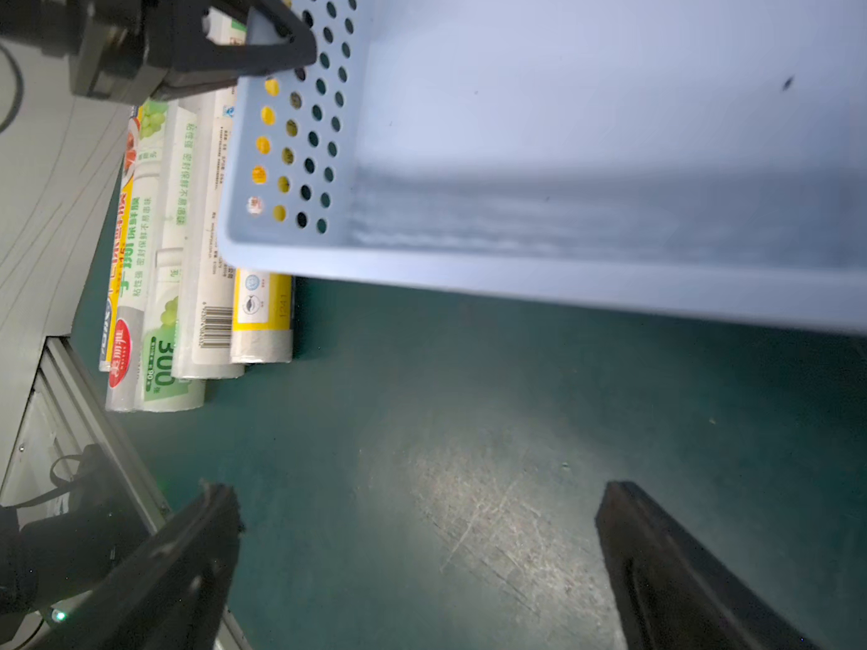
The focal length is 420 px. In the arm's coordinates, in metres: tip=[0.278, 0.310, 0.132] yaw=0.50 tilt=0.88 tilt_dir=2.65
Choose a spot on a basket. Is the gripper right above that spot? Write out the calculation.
Basket: at (667, 110)
Spot straight below the gripper: (563, 454)
Gap right in the image ≈ 0.057 m
Gap up in the image ≈ 0.140 m
Image right, in the arm's axes = (cos(yaw), sin(yaw)) = (cos(0.50), sin(0.50)) = (0.878, 0.479)
Image up, in the arm's axes = (-sin(yaw), cos(yaw)) = (-0.479, 0.878)
Move = gap right × image right + gap up × image up = 0.057 × (0.878, 0.479) + 0.140 × (-0.479, 0.878) = (-0.017, 0.150) m
New position = tip + move = (0.278, 0.310) + (-0.017, 0.150) = (0.261, 0.460) m
Length of the move = √((-0.017)² + 0.150²) = 0.151 m
Lined up (within 0.02 m)? 0.151 ≥ 0.02, so no
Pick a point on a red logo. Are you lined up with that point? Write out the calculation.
Red logo: at (119, 364)
Spot straight below the gripper: (563, 454)
Gap right in the image ≈ -0.328 m
Gap up in the image ≈ 0.040 m
Image right, in the arm's axes = (cos(yaw), sin(yaw)) = (cos(0.50), sin(0.50)) = (0.878, 0.479)
Image up, in the arm's axes = (-sin(yaw), cos(yaw)) = (-0.479, 0.878)
Move = gap right × image right + gap up × image up = -0.328 × (0.878, 0.479) + 0.040 × (-0.479, 0.878) = (-0.307, -0.122) m
New position = tip + move = (0.278, 0.310) + (-0.307, -0.122) = (-0.029, 0.188) m
Length of the move = √((-0.307)² + (-0.122)²) = 0.330 m
Lined up (within 0.02 m)? 0.330 ≥ 0.02, so no
